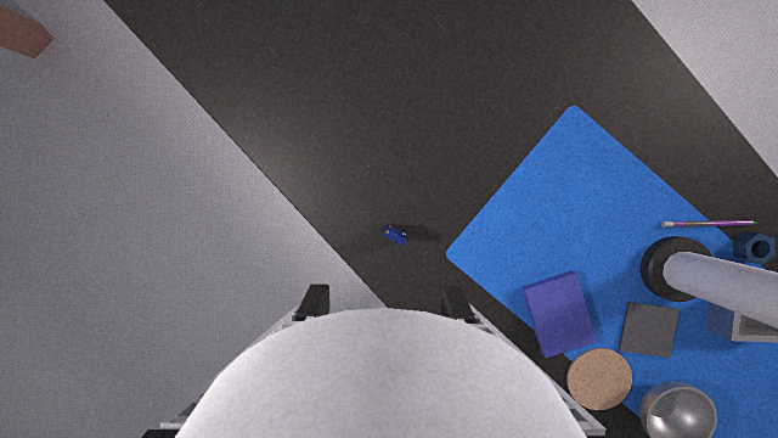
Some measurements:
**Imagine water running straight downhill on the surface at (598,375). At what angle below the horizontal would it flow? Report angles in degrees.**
0

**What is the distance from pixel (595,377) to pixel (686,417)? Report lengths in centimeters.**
13.9

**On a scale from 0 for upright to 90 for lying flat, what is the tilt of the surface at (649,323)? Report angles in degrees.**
90

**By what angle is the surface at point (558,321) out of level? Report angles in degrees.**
0

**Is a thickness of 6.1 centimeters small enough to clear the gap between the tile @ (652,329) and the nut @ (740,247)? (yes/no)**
yes

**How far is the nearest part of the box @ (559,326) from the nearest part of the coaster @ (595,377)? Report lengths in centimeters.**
1.7

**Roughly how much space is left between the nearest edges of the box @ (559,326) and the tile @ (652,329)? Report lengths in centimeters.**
4.1

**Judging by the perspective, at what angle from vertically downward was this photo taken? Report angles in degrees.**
5

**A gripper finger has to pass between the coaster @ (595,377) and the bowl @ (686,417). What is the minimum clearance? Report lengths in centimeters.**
1.7

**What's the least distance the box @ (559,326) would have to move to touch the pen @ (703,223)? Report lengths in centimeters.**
13.9

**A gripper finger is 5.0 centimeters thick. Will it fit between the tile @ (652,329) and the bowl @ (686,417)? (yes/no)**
no

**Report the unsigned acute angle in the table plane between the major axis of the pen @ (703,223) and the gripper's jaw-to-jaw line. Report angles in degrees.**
2

